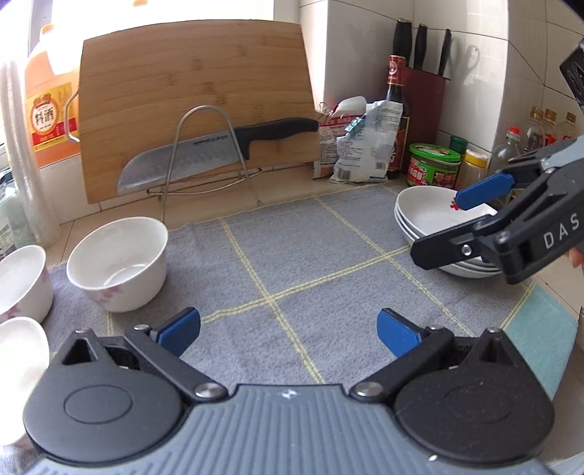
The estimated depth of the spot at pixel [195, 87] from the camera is 0.312 m.
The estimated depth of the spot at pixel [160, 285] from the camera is 0.233 m.
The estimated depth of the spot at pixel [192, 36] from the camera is 0.289 m.
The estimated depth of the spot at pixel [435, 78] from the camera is 0.410 m.
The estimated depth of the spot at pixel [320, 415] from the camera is 0.051 m.
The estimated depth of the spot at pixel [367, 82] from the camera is 0.485 m.
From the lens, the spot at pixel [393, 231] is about 0.349 m away.
